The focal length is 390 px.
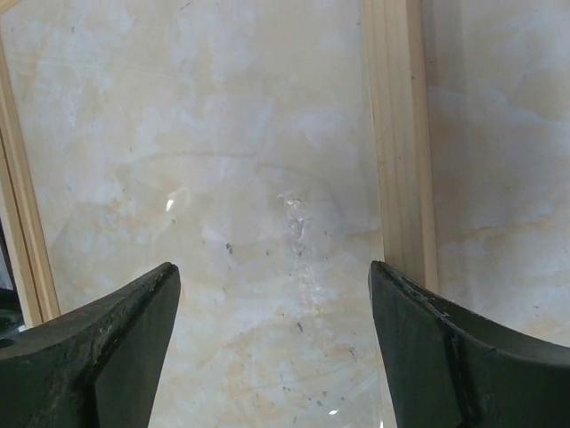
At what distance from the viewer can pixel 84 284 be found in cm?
30.4

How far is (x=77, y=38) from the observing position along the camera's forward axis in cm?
25.0

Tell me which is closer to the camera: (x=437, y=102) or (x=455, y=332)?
(x=455, y=332)

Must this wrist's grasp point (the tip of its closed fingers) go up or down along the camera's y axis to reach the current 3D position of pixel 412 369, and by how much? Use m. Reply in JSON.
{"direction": "down", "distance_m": 0.020}

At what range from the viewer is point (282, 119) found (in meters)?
0.181

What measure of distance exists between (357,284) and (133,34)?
18.9 cm

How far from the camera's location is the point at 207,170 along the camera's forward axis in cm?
21.2

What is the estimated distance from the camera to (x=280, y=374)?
0.211 m

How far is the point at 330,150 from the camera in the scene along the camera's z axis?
17.1 cm

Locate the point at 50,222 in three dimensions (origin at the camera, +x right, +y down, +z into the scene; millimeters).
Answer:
(-193, 7, 313)

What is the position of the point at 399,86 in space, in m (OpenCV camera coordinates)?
(0.041, -0.046, 0.138)

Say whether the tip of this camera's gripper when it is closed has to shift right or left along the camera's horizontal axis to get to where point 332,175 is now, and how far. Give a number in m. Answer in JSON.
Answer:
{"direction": "right", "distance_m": 0.025}

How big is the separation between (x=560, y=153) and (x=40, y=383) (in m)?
0.155

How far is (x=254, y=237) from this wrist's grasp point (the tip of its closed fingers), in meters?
0.057

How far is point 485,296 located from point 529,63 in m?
0.084

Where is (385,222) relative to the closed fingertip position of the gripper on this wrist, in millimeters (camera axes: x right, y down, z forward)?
(43, -18, -1)

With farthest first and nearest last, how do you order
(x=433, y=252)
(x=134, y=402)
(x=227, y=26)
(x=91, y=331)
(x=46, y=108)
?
(x=46, y=108)
(x=227, y=26)
(x=433, y=252)
(x=134, y=402)
(x=91, y=331)

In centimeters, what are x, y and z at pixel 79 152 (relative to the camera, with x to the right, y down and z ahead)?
(-14.6, -4.3, 27.3)

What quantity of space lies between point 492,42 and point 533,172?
1.84 inches

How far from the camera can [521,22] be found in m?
0.126

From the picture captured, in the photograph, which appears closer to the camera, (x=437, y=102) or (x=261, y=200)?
(x=437, y=102)

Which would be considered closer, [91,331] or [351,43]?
[91,331]

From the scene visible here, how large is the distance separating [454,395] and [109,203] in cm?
24.8

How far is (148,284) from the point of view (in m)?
0.116

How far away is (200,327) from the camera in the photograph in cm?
23.9

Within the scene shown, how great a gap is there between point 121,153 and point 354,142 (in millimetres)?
159

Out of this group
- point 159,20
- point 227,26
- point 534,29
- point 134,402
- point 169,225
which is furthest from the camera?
point 169,225
